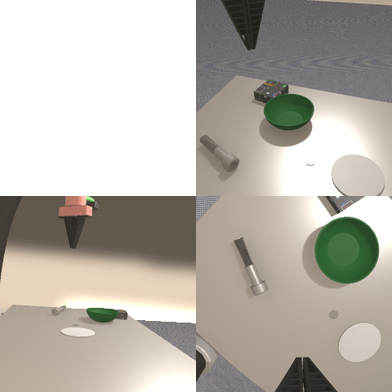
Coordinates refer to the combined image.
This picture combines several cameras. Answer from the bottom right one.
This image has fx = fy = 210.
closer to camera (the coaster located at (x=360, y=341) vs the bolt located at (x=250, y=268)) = bolt
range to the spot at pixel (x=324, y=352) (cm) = 45.9
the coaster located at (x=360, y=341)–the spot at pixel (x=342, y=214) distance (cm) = 27.4
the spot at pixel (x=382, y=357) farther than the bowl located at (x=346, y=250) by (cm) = 6.7
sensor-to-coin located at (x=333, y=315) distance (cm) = 43.4
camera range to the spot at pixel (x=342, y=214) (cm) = 38.5
